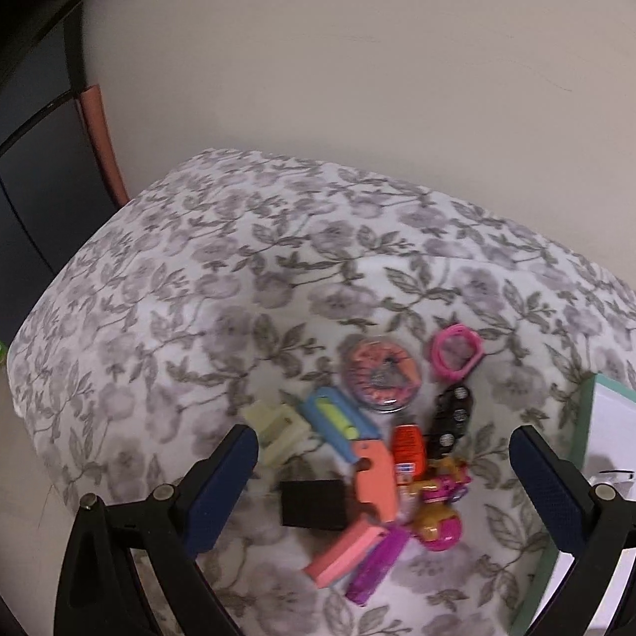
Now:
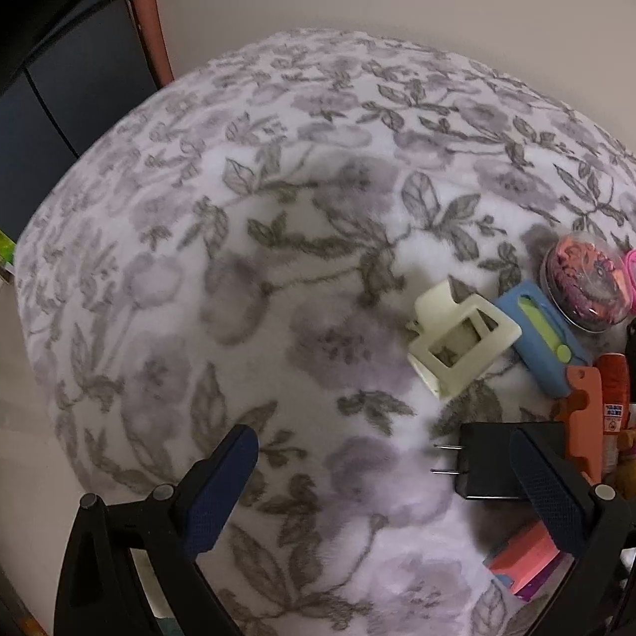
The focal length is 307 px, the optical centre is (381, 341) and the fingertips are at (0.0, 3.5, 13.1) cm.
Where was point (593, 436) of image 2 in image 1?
[381, 488]
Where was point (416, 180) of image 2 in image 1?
[262, 322]
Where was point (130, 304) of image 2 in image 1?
[106, 417]
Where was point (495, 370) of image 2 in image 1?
[309, 448]
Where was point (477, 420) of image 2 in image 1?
[298, 480]
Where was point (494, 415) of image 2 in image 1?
[309, 477]
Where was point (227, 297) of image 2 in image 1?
[159, 414]
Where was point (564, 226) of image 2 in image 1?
[379, 327]
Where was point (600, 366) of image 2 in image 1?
[393, 436]
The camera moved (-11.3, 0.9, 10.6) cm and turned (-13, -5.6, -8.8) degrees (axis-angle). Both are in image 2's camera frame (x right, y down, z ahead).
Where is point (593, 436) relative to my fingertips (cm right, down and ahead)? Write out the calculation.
Same point in image 1: (381, 488)
Lens distortion: too large to triangulate
Depth by eye ~ 13.6 cm
Right of the camera ~ 11.9 cm
Down from the camera ~ 5.4 cm
Offset = (right, down, depth) - fingertips = (11.9, 5.4, 13.6) - (0.0, 3.5, 13.1) = (11.9, 1.9, 0.5) cm
Between the fingers? no
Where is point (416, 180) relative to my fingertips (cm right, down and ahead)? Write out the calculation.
Same point in image 1: (262, 322)
Lens distortion: too large to triangulate
Depth by eye ~ 20.2 cm
Right of the camera ~ 2.6 cm
Down from the camera ~ -11.8 cm
Offset = (right, down, depth) - fingertips = (2.6, -11.8, 20.2) - (0.0, 3.5, 13.1) = (2.6, -15.3, 7.1) cm
Between the fingers? no
